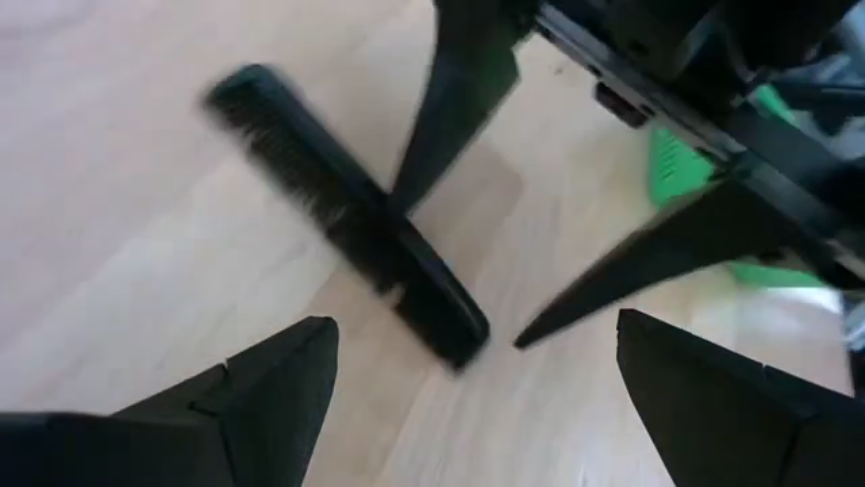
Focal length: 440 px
Q1. Fingertips: closer than 3.7 inches to the black comb near (338, 203)?
A1. Yes

